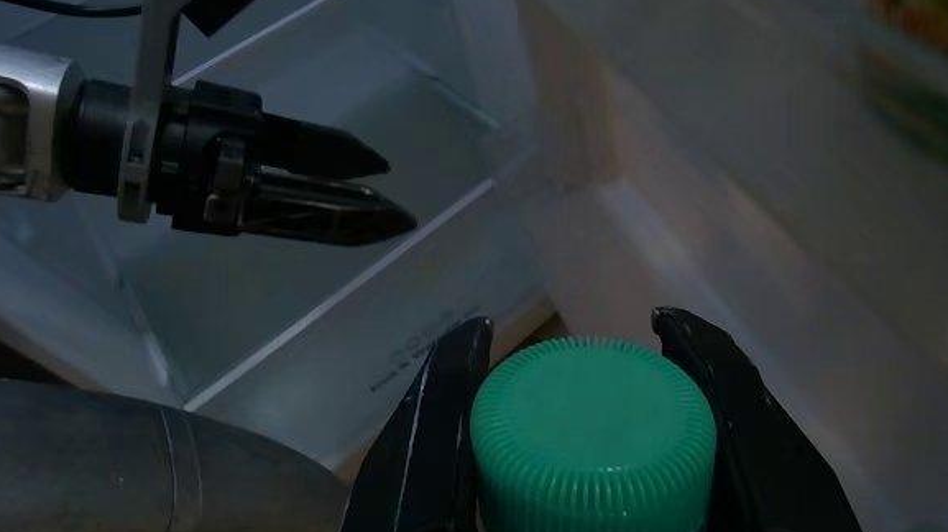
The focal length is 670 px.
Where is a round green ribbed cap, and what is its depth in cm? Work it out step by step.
Position in the image: (592, 432)
Edge pixels: (477, 463), (712, 463)
Size in the image = 712 − 477 = 235 px
Actual size ≈ 2.5 cm
Distance = focal length × actual size ÷ size in the image = 670 × 2.5 ÷ 235 = 7.1 cm
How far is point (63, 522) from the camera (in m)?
0.256
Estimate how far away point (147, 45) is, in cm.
25.6
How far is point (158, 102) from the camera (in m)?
0.270
